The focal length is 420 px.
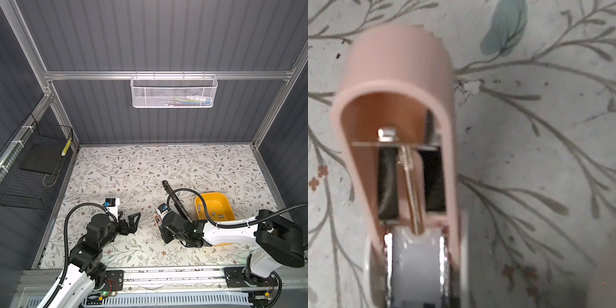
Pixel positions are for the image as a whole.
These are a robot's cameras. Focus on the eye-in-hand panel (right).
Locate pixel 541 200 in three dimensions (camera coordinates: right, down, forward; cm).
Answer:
(2.3, 1.3, 13.5)

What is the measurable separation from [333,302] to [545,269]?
66 mm

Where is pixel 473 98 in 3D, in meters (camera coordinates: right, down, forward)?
(0.002, -0.017, 0.140)

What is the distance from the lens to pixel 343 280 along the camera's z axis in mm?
133

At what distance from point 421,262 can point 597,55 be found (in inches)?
3.24

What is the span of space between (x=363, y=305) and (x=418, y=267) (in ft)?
0.106

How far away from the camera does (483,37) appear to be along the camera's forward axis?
0.142m

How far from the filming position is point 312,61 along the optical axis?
14.2cm

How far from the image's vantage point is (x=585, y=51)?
0.141 m

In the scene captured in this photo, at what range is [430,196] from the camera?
0.096m

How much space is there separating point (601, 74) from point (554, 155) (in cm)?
2.9

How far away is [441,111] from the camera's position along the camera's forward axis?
0.232 ft

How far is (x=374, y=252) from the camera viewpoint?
0.368ft

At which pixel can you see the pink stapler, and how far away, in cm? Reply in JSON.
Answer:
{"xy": [396, 89], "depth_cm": 6.7}

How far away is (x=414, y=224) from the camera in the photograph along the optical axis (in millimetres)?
106
